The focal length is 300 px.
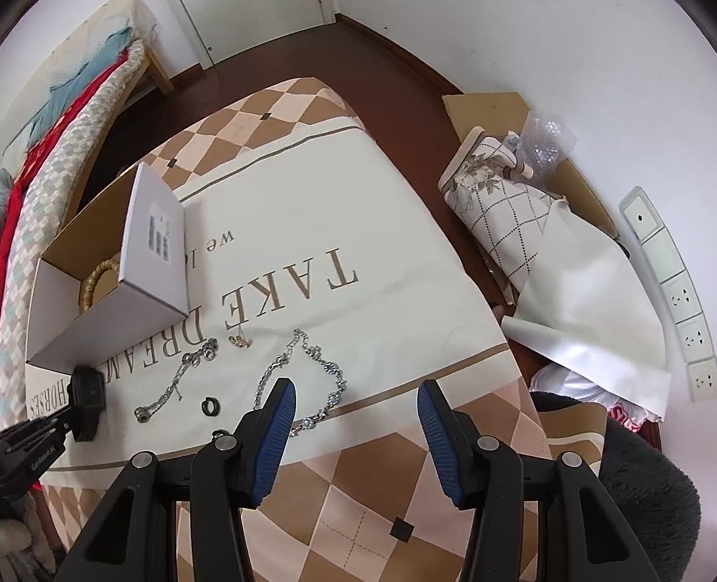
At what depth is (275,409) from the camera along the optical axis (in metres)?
0.088

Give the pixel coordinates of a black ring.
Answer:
[209,406]

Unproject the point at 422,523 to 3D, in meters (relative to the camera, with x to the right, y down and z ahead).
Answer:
(0.038, 0.135, 0.131)

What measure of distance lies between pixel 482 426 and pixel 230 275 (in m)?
0.198

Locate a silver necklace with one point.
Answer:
(309,377)

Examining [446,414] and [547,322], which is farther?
[547,322]

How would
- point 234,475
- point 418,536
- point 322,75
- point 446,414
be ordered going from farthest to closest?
point 322,75, point 418,536, point 446,414, point 234,475

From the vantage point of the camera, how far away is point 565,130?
1.440ft

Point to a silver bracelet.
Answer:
[181, 377]

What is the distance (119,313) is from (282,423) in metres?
0.151

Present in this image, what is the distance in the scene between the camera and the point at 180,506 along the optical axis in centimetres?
14.6

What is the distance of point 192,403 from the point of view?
172 millimetres

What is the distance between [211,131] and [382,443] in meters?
0.359

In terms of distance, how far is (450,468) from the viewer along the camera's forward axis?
0.068 metres

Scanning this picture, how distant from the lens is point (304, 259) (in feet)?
0.659

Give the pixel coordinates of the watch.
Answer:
[86, 396]

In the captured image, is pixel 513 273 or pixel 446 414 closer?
pixel 446 414

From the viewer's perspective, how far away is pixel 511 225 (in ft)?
1.505

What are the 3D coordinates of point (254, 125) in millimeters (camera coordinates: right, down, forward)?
(-111, -182, 271)

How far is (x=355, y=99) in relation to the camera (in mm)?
959

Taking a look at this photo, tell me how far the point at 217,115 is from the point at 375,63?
3.829ft
